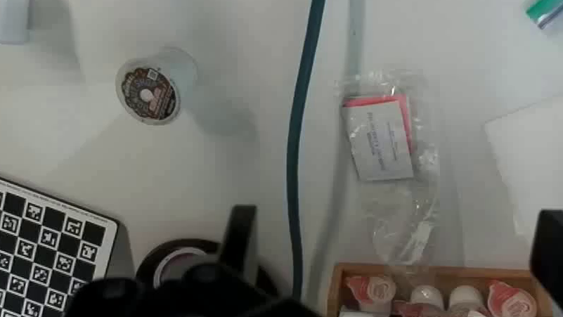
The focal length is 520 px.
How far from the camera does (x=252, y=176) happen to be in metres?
0.435

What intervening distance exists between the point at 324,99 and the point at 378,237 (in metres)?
0.129

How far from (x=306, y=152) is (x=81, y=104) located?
0.639ft

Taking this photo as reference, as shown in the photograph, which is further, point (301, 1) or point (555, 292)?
point (301, 1)

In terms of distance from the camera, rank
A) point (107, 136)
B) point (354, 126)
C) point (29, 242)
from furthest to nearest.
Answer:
point (29, 242) > point (107, 136) > point (354, 126)

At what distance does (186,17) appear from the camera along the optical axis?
383mm

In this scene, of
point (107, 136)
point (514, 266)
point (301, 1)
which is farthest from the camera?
point (107, 136)

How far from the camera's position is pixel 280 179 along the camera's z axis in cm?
43.0

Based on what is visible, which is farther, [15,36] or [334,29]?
[15,36]

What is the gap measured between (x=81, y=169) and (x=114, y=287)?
399mm

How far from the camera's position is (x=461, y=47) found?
13.54 inches

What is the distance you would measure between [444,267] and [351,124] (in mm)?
151

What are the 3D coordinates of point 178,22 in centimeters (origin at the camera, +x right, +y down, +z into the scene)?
(-7.6, -10.0, 38.7)

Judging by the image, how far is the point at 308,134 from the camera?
15.85 inches

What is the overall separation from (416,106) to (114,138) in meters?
0.255

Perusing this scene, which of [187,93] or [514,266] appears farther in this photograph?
[514,266]

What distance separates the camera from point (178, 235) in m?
0.485

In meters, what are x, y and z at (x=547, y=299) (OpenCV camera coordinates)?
(0.200, 0.106, 0.380)

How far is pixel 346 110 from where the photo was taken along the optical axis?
1.252ft

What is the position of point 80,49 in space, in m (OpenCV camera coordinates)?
(-0.159, -0.086, 0.418)

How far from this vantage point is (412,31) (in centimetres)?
34.7

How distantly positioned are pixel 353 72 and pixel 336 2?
0.163 feet

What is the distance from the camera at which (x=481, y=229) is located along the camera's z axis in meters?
0.404
